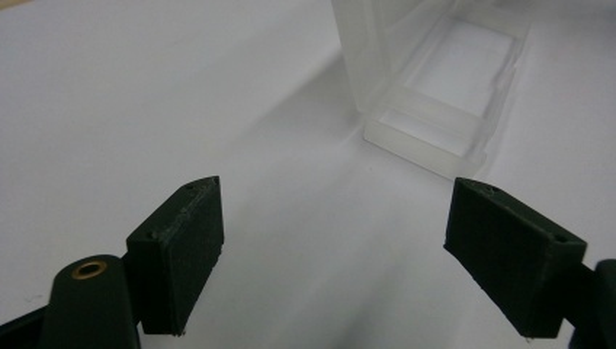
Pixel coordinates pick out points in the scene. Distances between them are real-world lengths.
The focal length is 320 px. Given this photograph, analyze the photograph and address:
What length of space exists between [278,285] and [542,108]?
0.240 m

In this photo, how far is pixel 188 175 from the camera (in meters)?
0.187

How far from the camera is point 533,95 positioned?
0.251 metres

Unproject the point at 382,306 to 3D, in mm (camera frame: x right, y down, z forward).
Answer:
(35, 62, 147)

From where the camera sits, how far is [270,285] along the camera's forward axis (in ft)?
0.495

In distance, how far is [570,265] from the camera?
68mm

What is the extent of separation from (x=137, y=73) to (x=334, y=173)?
175 mm

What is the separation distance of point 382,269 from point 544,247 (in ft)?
0.314

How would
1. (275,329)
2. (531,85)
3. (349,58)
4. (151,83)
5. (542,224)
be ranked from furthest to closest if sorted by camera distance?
(531,85) > (151,83) > (349,58) > (275,329) > (542,224)

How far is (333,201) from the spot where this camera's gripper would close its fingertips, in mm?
68

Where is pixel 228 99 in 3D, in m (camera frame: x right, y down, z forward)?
(-0.058, -0.055, 0.229)

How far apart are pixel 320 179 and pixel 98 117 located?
157mm

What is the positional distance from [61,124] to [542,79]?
1.215 feet

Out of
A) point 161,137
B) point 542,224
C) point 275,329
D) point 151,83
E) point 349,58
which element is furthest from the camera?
point 151,83

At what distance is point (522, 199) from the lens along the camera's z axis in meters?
0.188

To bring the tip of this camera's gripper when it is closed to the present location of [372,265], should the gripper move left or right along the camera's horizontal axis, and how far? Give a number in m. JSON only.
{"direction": "right", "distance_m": 0.023}

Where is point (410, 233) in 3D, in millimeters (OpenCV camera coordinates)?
(55, 32, 171)

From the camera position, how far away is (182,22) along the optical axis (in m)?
0.290

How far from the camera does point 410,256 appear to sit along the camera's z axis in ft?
0.535

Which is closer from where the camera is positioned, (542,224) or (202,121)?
(542,224)

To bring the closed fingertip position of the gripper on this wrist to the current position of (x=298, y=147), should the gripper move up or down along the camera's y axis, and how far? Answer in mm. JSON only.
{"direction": "up", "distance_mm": 25}

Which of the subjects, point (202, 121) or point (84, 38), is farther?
point (84, 38)

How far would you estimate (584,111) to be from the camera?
24.2 cm

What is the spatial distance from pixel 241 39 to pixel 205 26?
0.133 feet

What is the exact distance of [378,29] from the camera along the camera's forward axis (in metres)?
0.203

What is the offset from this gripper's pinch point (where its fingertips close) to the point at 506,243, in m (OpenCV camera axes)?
(0.041, 0.010, -0.034)

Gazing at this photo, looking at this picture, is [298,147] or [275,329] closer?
[275,329]
